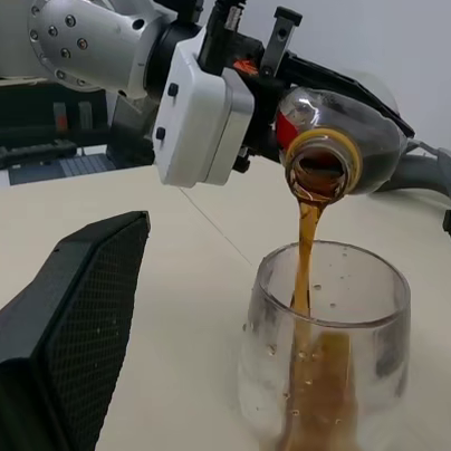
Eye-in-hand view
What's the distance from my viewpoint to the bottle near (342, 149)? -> About 170 mm from the camera.
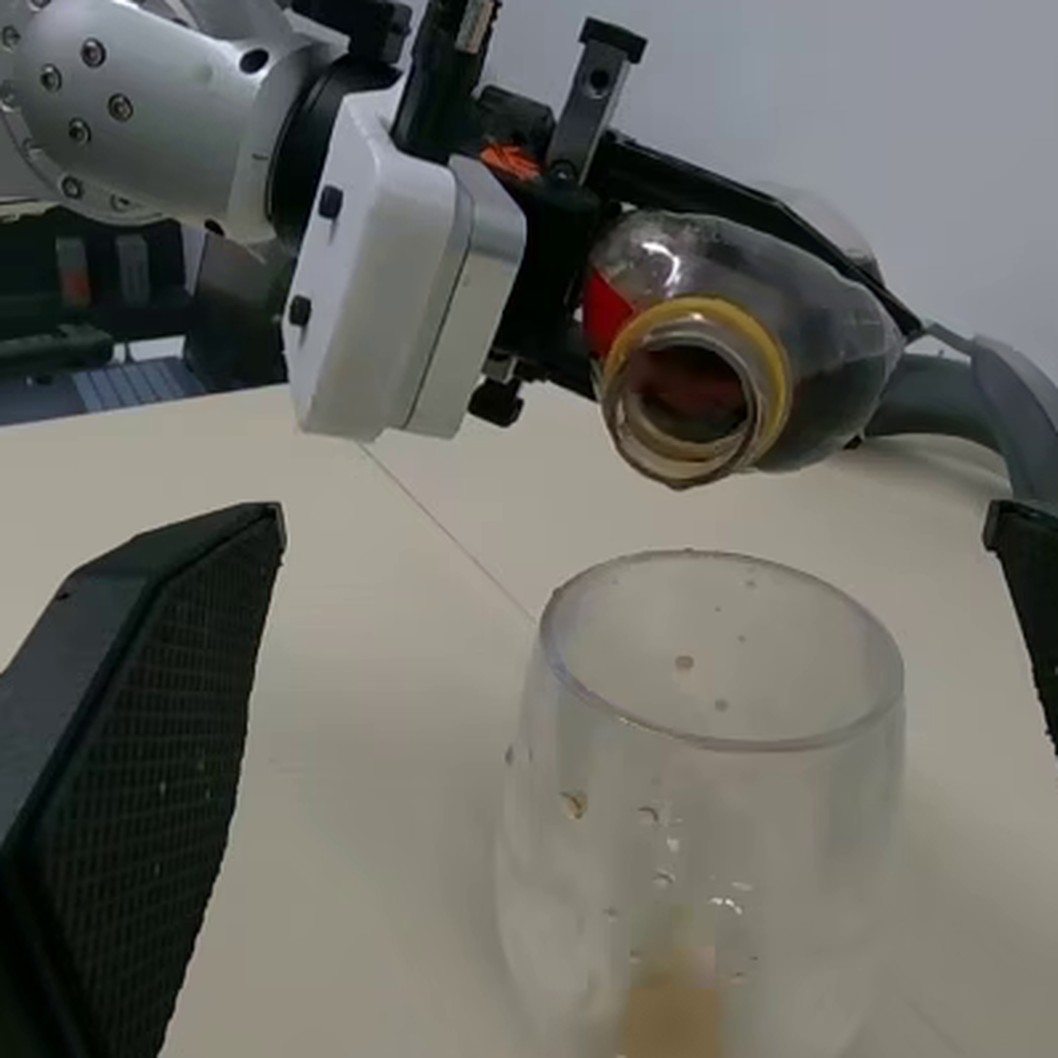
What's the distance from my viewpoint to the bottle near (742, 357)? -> About 165 mm from the camera.
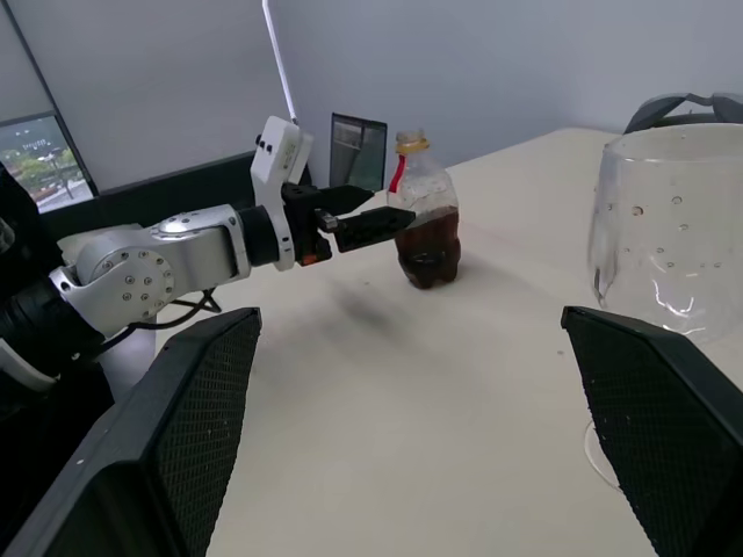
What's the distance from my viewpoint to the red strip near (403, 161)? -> About 419 mm from the camera.
